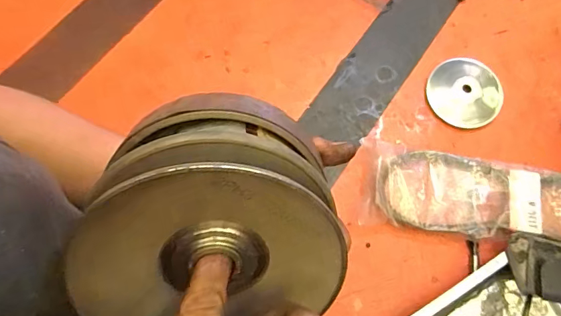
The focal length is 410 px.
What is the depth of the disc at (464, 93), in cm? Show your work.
Opposite edges: (425, 93), (503, 93)
Actual size ≈ 11.9 cm
Apparent size = 503 - 425 = 78 px
Depth = focal length · actual size / apparent size = 410 · 11.9 / 78 = 62.6 cm
